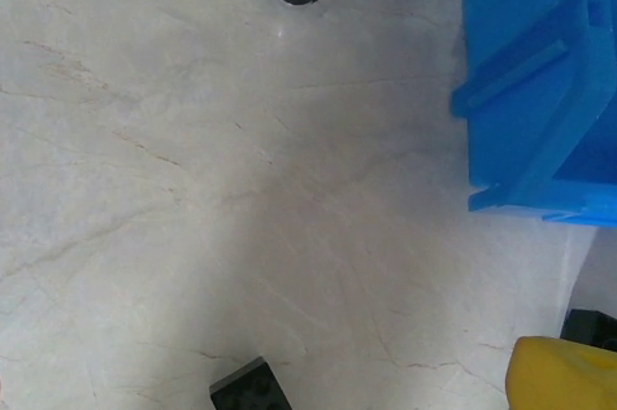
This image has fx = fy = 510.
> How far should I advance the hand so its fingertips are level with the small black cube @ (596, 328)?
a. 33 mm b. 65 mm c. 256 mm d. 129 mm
d
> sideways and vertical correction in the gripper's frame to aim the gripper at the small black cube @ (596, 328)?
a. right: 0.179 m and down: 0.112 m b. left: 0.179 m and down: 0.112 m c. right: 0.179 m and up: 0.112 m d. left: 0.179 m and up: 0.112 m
a
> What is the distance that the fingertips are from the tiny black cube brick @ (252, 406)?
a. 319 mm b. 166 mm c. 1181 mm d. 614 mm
b
